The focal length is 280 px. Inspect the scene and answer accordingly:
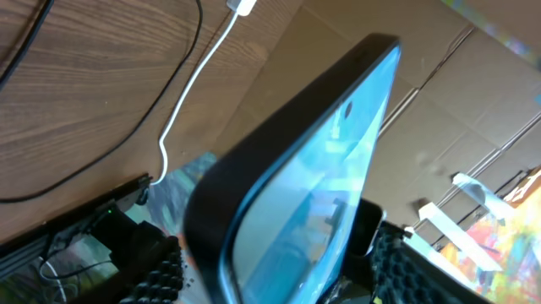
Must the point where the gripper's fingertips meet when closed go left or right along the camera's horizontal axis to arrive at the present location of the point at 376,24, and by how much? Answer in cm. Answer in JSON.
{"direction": "right", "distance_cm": 31.5}

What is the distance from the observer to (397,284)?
0.258ft

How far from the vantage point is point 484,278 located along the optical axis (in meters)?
0.944

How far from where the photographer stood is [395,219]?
963mm

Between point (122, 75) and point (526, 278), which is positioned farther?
point (526, 278)

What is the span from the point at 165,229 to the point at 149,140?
0.795 meters

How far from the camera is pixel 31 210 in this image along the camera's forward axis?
1.247 ft

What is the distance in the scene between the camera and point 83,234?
492 millimetres

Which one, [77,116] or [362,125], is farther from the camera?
[77,116]

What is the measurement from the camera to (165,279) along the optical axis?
0.071 m

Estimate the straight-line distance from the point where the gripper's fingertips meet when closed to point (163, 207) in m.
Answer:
1.208

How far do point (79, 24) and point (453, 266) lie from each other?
3.954ft

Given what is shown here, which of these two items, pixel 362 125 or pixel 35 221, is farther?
pixel 35 221

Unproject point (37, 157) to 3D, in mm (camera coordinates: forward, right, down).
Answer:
(329, -282, 6)

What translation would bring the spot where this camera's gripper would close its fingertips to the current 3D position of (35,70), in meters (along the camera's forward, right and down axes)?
(0.162, -0.222, -0.111)

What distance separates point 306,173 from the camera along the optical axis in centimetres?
6.2

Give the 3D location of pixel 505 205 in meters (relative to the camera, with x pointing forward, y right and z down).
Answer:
(0.860, 0.742, 0.168)

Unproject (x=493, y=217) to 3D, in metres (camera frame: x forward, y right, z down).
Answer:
(0.880, 0.718, 0.210)

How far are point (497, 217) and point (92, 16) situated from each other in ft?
3.751

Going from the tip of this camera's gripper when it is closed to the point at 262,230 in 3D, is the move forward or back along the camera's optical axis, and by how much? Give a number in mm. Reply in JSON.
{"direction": "back", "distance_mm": 38}

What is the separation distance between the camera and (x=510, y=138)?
80.7cm

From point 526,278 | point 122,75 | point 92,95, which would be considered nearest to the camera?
point 92,95

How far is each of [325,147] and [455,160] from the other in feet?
3.218

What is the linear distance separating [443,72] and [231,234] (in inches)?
37.41

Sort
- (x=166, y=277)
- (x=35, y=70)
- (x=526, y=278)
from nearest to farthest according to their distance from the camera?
1. (x=166, y=277)
2. (x=35, y=70)
3. (x=526, y=278)

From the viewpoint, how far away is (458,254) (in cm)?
94.4

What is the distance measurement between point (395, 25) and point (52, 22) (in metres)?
0.834
